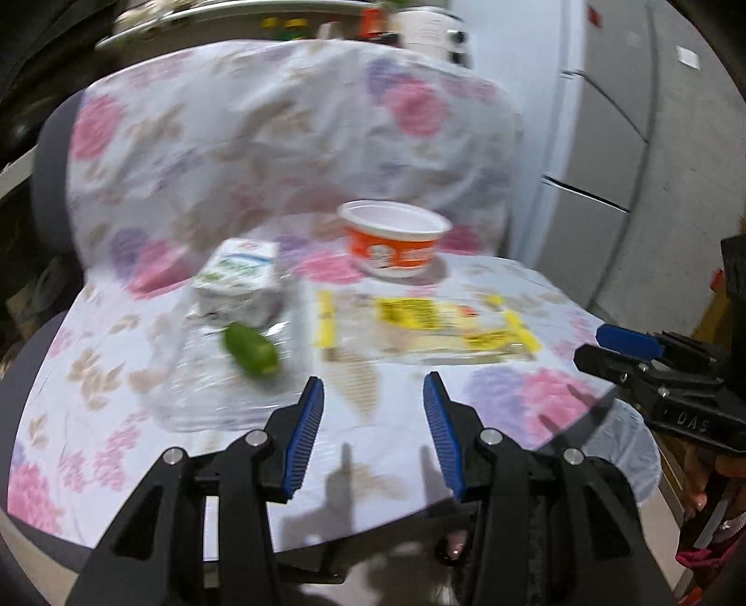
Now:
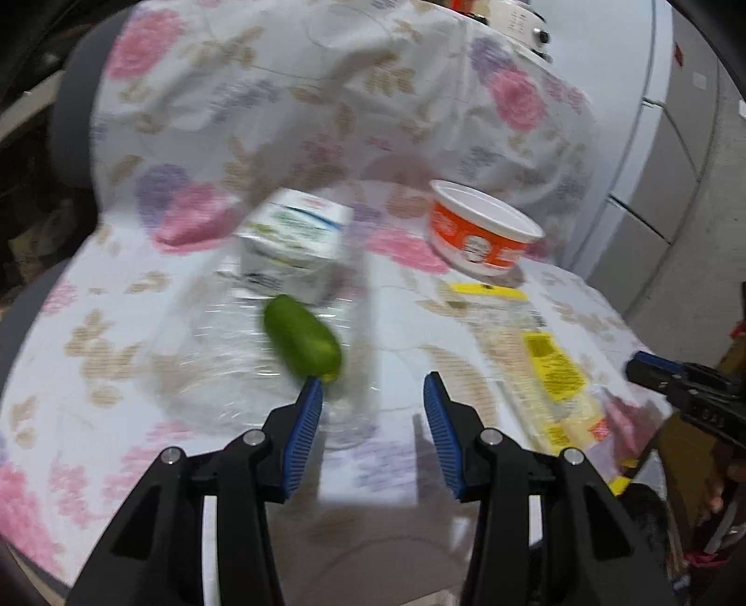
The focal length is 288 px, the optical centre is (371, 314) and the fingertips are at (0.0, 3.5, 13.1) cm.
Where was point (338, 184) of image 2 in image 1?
[267, 222]
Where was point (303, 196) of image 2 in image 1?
[239, 243]
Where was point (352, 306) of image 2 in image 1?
[289, 323]
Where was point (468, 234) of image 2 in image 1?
[370, 244]
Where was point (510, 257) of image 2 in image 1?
[417, 256]
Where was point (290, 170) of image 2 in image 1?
[223, 219]
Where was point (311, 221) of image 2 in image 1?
[247, 261]
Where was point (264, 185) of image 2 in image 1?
[205, 234]
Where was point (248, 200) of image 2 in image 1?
[194, 248]
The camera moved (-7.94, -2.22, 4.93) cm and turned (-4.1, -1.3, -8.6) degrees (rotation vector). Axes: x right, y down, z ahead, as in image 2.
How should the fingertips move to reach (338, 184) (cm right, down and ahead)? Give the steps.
In image 1: (267, 222)
Lens distortion: too large to triangulate
Depth: about 31.3 cm
Right of the camera: about -3.9 cm
Down from the camera: about -15.4 cm
Offset = (right, down, depth) - fingertips = (-3.9, -15.4, 31.3) - (0.0, 3.5, 13.1) = (-3.9, -18.9, 18.2) cm
Would the fingertips close on that exact spot? no
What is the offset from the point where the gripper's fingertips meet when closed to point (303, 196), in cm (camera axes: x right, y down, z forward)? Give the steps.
In image 1: (239, 243)
Lens distortion: too large to triangulate
Depth: about 24.4 cm
Right of the camera: about -6.3 cm
Down from the camera: about -10.8 cm
Offset = (right, down, depth) - fingertips = (-6.3, -10.8, 24.4) - (0.0, 3.5, 13.1) = (-6.3, -14.3, 11.3) cm
Would the fingertips close on that exact spot? no
